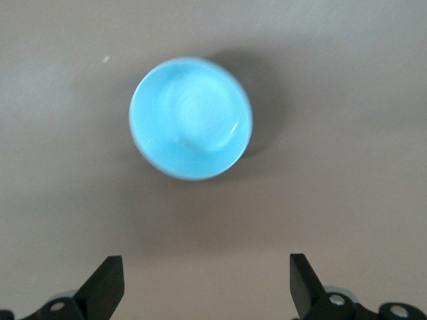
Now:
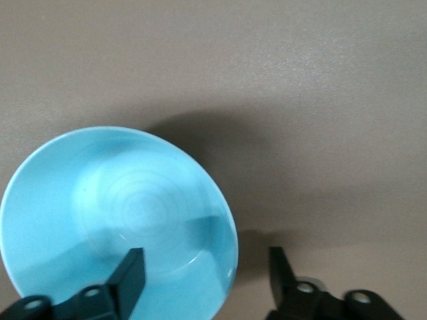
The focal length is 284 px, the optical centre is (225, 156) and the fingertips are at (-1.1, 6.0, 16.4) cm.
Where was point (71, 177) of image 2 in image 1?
[160, 92]
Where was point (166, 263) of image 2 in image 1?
[211, 141]
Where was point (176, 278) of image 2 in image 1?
[220, 149]
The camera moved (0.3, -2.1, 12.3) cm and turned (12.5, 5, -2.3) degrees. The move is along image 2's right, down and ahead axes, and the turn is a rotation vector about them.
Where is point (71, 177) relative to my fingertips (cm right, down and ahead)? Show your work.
In image 1: (160, 92)
Lens distortion: small
With the camera's turn undone = (160, 92) rotated by (-12.5, -5, 2.3) degrees = (137, 151)
Parallax in x = 137 - 71 = 66 px
Pixels from centre = 137 - 225 = -88 px
Depth = (focal length * move right - pixels from centre * move ahead) / parallax = (284 * 0.3 - (-88) * 12.3) / 66 = (85.2 - (-1082.4)) / 66 = 1167.6 / 66 = 17.7 cm
Right of the camera = (x - centre x) * depth / focal length = (71 - 225) * 17.7 / 284 = -9.6 cm
Down from the camera = (y - centre y) * depth / focal length = (177 - 156) * 17.7 / 284 = 1.3 cm
Offset = (right, down, depth) - fingertips = (-9.6, 1.3, 17.7) - (-1.1, 6.0, 16.4) = (-8.5, -4.7, 1.3) cm
Is that point where the fingertips would close? no
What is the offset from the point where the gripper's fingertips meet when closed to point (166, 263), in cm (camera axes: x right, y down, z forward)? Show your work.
In image 1: (211, 141)
Lens distortion: small
With the camera's turn undone = (211, 141) rotated by (-12.5, -5, 2.3) degrees = (185, 202)
Parallax in y = 202 - 263 = -61 px
Pixels from centre = 202 - 156 = 46 px
Depth = (focal length * move down - pixels from centre * move ahead) / parallax = (284 * (-2.1) - 46 * 12.3) / (-61) = (-596.4 - 565.8) / (-61) = -1162.2 / (-61) = 19.1 cm
Right of the camera = (x - centre x) * depth / focal length = (166 - 225) * 19.1 / 284 = -4.0 cm
Down from the camera = (y - centre y) * depth / focal length = (263 - 156) * 19.1 / 284 = 7.2 cm
Offset = (right, down, depth) - fingertips = (-4.0, 7.2, 19.1) - (-1.1, 6.0, 16.4) = (-2.9, 1.2, 2.7) cm
Is that point where the fingertips would close? no
